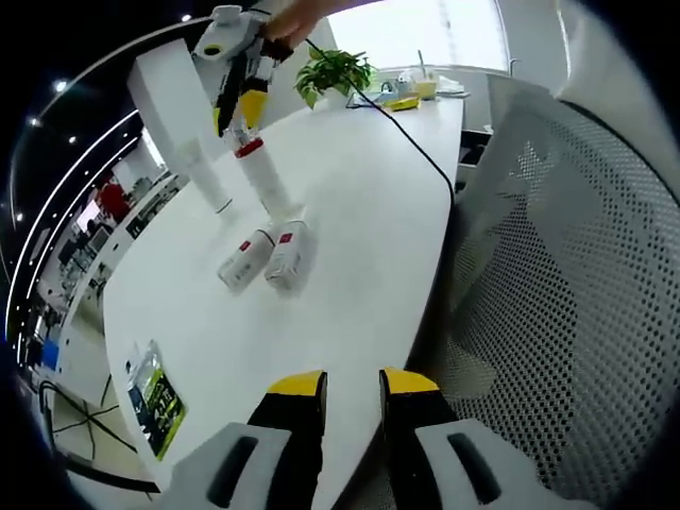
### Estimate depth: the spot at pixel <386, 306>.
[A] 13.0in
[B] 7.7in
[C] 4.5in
B

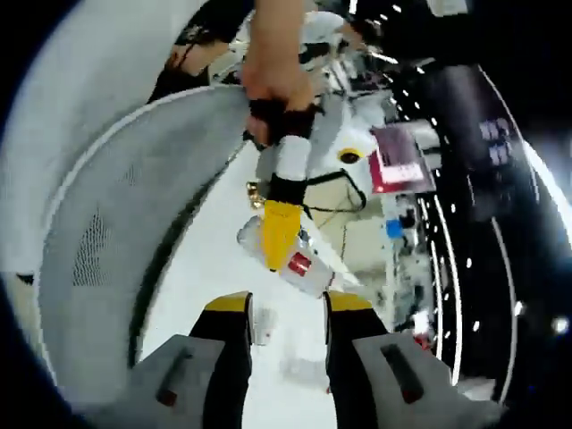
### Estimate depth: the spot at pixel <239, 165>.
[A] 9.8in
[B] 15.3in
B

